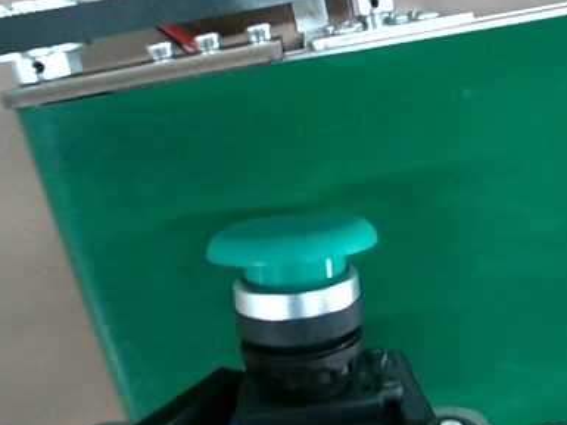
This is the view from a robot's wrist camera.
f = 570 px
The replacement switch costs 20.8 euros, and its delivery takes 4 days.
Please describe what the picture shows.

The picture shows a green mushroom-shaped push button with a silver ring and black base in front of a flat green surface, with a bolted metal frame along the top and a brownish surface at the left.

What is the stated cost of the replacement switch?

20.8 euros

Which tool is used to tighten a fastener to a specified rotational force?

A torque wrench

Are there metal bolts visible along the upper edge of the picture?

Yes, several metal bolts are visible there.

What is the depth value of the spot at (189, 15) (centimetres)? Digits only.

16.3

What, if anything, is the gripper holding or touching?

It appears to be holding or supporting a mushroom-shaped push button with a dark base.

